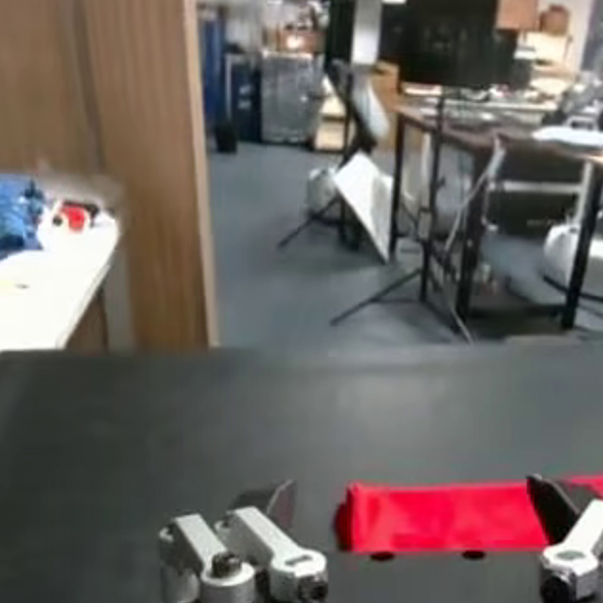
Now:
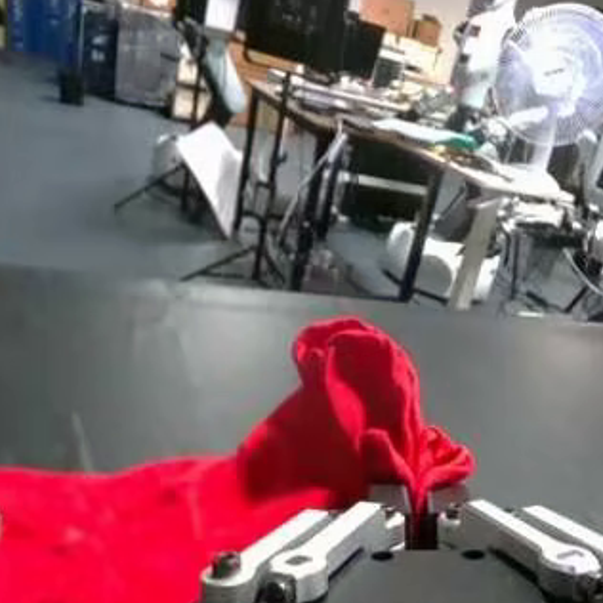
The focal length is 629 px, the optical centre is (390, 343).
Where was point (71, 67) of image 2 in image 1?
[222, 118]
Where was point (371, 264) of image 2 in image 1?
[528, 271]
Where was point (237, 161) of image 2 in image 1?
[387, 185]
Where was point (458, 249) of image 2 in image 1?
out of view
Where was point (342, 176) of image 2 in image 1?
[488, 185]
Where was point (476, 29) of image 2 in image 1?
out of view
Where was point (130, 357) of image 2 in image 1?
[439, 433]
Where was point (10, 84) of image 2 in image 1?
hidden
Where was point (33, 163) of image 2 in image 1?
hidden
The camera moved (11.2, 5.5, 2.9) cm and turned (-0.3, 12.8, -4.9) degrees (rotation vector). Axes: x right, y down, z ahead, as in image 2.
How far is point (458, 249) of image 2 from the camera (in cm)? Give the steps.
In image 1: out of view, so can't triangulate
Depth by eye ≈ 293.0 cm
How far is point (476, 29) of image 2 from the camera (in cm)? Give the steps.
In image 1: out of view, so can't triangulate
Depth by eye ≈ 269.1 cm
